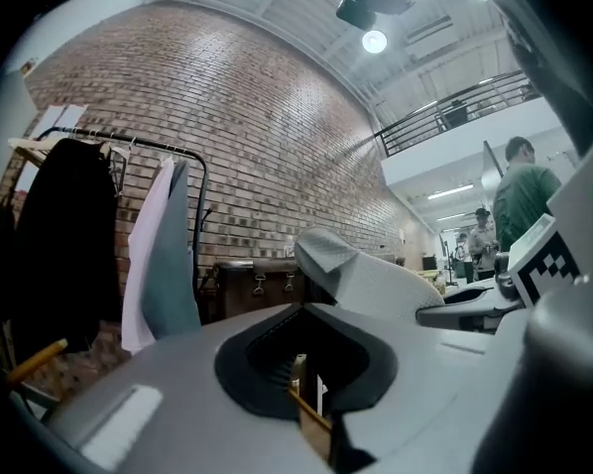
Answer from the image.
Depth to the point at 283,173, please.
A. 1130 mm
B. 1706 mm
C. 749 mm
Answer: A
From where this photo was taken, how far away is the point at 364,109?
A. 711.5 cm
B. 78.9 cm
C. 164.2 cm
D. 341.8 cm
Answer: D
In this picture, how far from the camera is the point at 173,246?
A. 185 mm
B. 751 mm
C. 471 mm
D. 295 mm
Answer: D
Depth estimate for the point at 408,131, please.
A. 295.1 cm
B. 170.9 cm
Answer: A
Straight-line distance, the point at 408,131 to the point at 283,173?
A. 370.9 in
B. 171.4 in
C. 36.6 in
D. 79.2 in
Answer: B
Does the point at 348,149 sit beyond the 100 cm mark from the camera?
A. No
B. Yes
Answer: B
